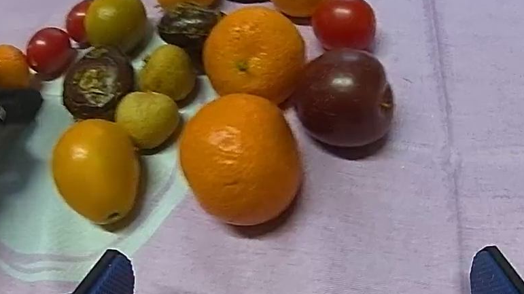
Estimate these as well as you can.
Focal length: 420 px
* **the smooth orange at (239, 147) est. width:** 3.8 centimeters
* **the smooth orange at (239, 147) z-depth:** 12.6 centimeters
